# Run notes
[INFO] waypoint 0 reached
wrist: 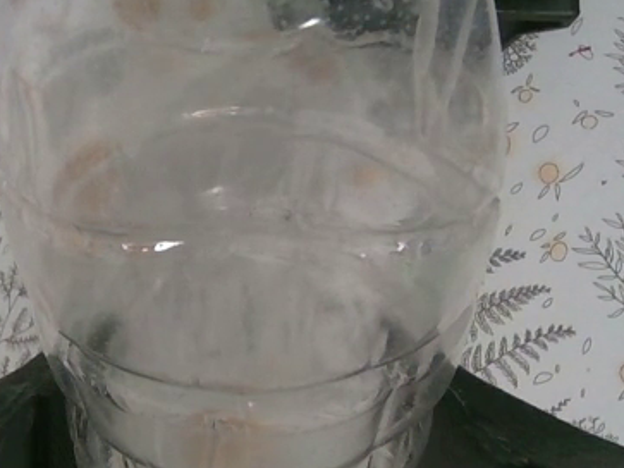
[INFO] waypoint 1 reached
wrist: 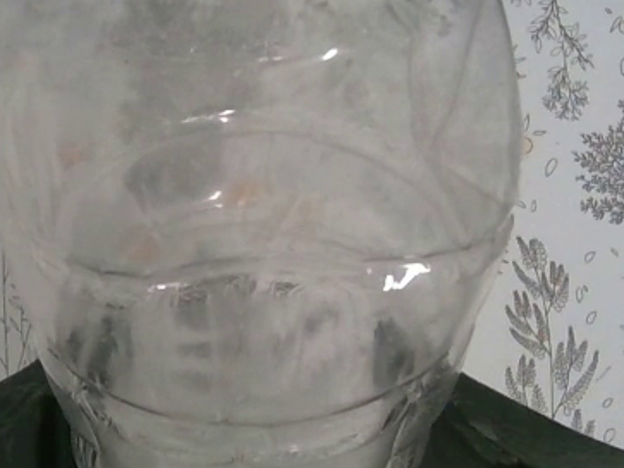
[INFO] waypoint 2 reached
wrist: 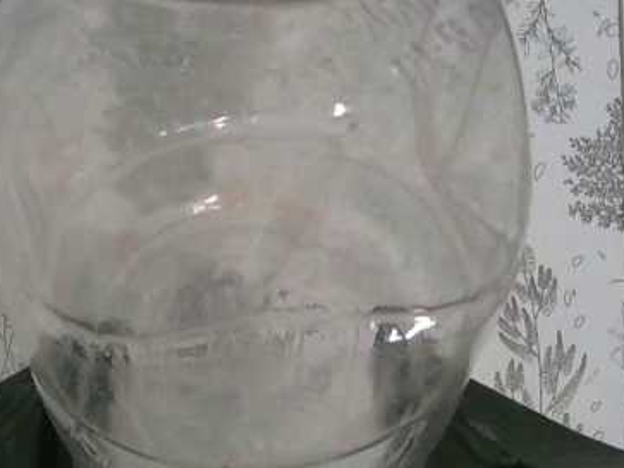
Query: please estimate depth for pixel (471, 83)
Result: 29.1cm
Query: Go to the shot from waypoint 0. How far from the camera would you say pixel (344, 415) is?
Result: 9.8cm
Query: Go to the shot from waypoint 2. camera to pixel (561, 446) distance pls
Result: 7.8cm
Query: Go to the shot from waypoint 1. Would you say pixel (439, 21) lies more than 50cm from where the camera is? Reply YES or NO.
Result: NO
